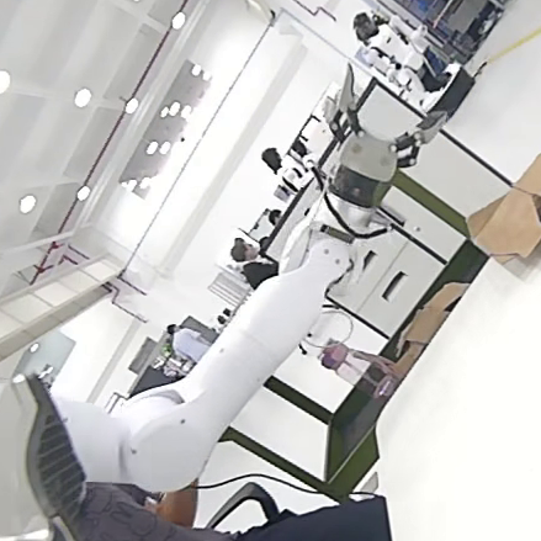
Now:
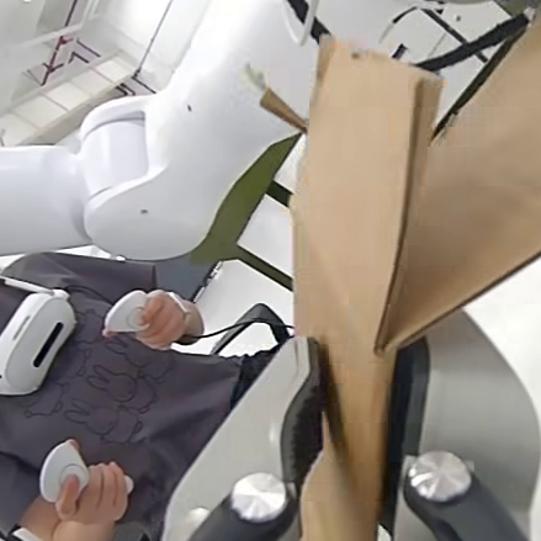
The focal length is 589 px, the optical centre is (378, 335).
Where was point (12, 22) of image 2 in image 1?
[9, 230]
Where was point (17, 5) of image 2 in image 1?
[15, 215]
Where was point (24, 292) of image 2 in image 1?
hidden
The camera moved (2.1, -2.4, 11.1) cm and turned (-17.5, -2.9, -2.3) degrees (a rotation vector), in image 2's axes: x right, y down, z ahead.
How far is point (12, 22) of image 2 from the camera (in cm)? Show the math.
Same point in image 1: (9, 230)
Lens distortion: too large to triangulate
Depth by eye ~ 550.2 cm
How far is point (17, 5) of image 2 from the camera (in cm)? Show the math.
Same point in image 1: (15, 215)
Lens distortion: too large to triangulate
Depth by eye ~ 546.1 cm
